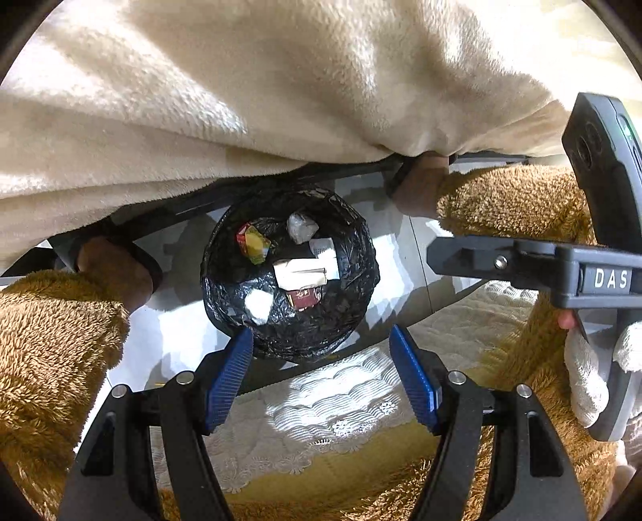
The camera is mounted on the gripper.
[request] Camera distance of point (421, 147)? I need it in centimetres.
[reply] Roughly 19.3 centimetres
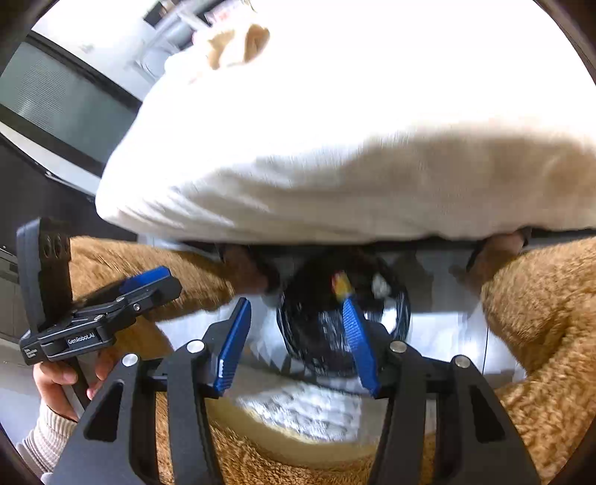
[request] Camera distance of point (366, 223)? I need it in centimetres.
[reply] Roughly 22.1 centimetres
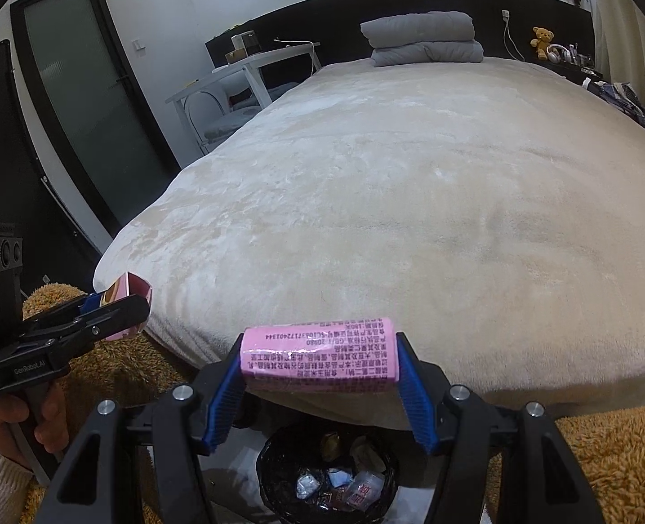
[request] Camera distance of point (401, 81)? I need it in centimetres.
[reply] Roughly 74.2 centimetres
